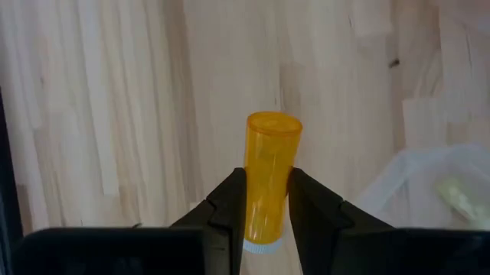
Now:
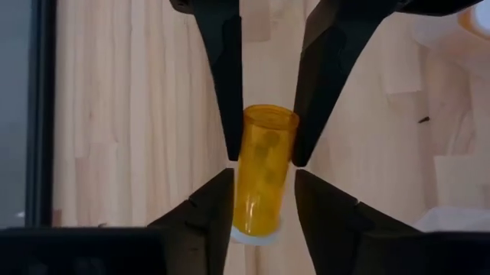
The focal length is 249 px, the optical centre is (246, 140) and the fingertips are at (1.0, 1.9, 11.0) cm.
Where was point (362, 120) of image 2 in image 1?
[333, 67]
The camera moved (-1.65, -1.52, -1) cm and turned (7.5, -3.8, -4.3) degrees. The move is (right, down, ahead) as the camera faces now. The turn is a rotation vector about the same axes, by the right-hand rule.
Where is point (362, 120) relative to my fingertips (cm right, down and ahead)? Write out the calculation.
Match in image 1: (333, 67)
Lens distortion: small
Corrected for the turn = (333, 67) rotated by (-7.5, 3.8, 4.3) degrees = (353, 107)
Disparity in y = 107 - 120 = -13 px
Pixels from centre = 107 - 140 = -33 px
Depth = (focal length * move down - pixels from centre * move ahead) / disparity = (249 * (-1.52) - (-33) * (-1)) / (-13) = (-378.48 - 33) / (-13) = -411.48 / (-13) = 31.7 cm
Right of the camera = (x - centre x) * depth / focal length = (362 - 246) * 31.7 / 249 = 14.8 cm
Down from the camera = (y - centre y) * depth / focal length = (120 - 140) * 31.7 / 249 = -2.5 cm
Offset = (right, down, depth) - fingertips = (14.8, -2.5, 31.7) - (1.0, 1.9, 11.0) = (13.8, -4.4, 20.7) cm
Would the fingertips close on that exact spot? no
